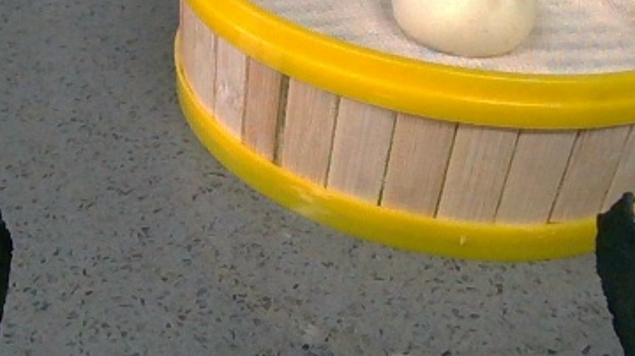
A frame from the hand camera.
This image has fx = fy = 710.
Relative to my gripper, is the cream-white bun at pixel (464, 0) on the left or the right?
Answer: right
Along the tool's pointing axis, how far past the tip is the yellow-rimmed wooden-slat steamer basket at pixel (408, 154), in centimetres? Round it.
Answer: about 9 centimetres
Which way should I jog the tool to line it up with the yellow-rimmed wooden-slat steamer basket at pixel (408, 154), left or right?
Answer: right
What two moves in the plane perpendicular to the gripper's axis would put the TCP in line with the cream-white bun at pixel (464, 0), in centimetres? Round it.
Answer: right: 8 centimetres, down: 4 centimetres
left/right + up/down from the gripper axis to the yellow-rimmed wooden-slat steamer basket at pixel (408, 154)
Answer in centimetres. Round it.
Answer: right: 4 centimetres, down: 5 centimetres
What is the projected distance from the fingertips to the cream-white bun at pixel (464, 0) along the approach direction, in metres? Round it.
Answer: about 0.17 metres
